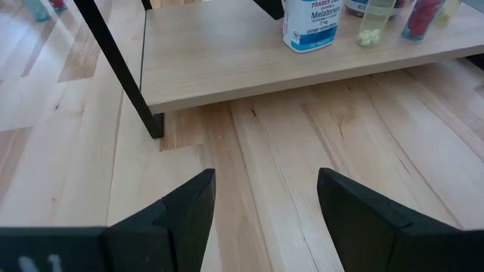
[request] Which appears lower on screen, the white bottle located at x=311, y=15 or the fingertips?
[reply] the fingertips
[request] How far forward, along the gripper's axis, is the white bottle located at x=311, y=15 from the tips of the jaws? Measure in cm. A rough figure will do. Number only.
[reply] 16
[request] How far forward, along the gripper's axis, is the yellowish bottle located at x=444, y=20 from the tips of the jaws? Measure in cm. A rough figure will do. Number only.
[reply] 22
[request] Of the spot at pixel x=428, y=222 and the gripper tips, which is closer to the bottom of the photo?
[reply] the spot at pixel x=428, y=222
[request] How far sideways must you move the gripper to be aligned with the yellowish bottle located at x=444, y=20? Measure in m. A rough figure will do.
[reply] 0.21 right
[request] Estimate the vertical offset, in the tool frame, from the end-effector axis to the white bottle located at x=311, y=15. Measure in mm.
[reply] 81 up
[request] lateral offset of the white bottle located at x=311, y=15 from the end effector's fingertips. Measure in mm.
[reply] 48 right
